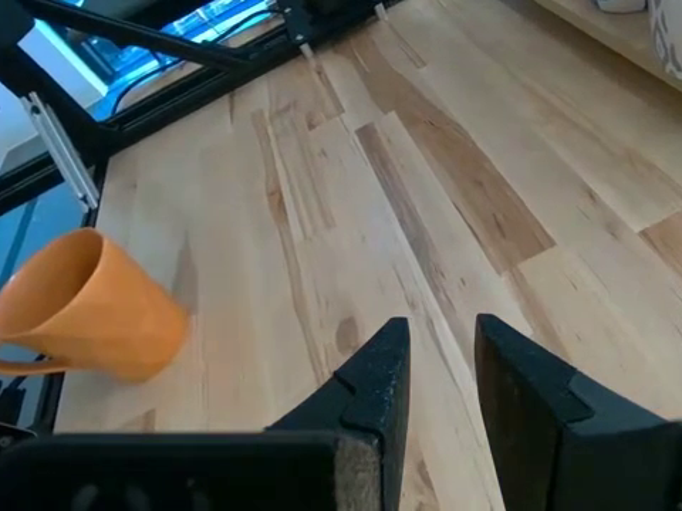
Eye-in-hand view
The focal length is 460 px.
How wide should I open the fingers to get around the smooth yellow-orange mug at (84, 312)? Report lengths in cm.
10.8 cm

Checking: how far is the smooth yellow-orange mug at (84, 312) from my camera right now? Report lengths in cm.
29.0 cm

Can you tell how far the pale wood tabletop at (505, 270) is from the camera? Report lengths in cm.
30.6 cm

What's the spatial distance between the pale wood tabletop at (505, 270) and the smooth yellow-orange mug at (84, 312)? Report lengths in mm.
272 mm

